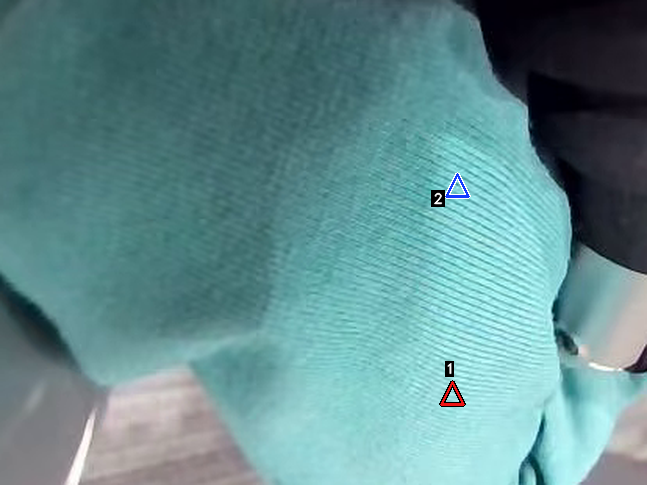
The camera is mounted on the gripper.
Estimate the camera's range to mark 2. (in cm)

4.9 cm.

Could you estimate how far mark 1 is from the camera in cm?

6.4 cm.

